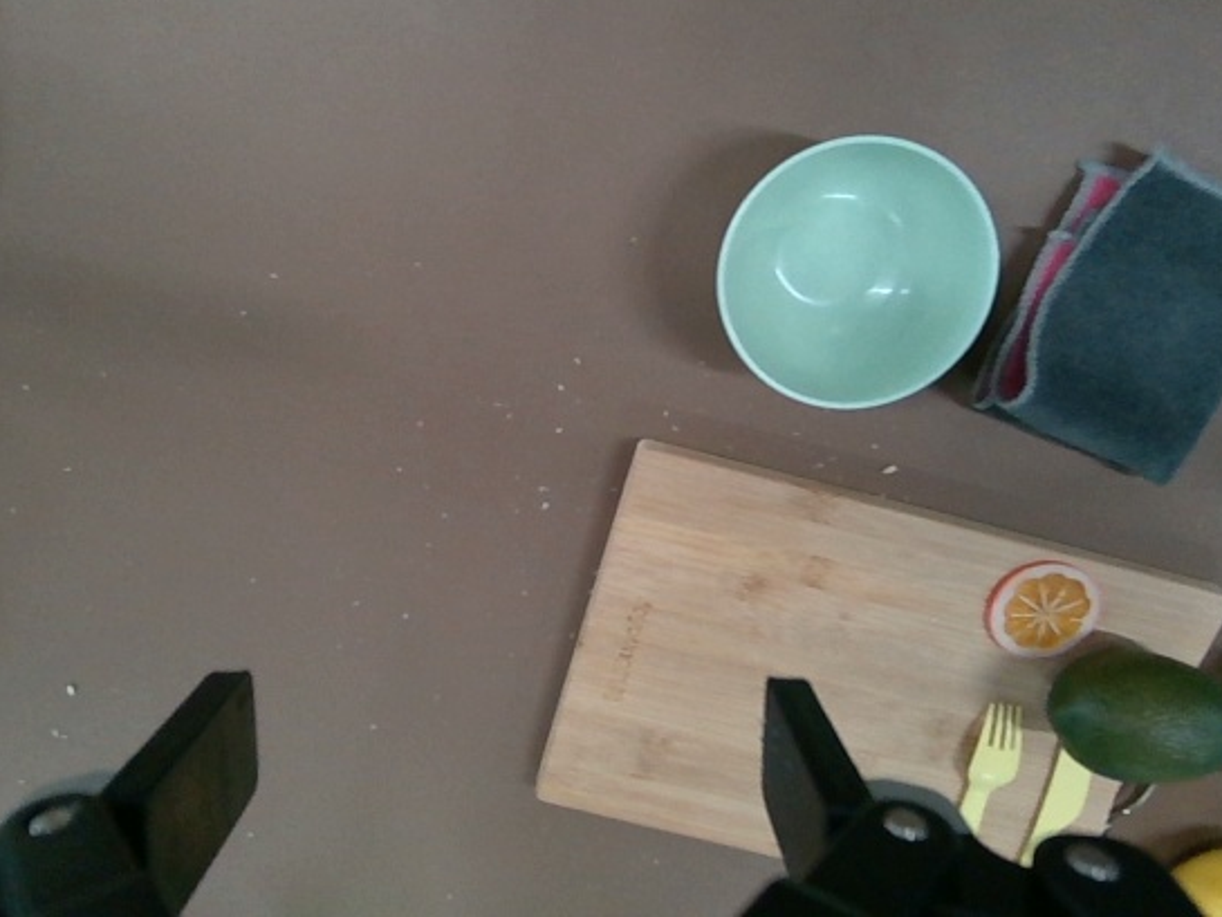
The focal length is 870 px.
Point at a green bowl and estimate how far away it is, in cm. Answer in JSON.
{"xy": [862, 249], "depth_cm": 40.5}
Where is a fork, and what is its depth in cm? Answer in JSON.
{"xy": [1001, 738], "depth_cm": 47.8}
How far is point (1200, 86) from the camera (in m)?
0.392
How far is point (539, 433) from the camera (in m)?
0.460
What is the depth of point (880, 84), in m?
0.398
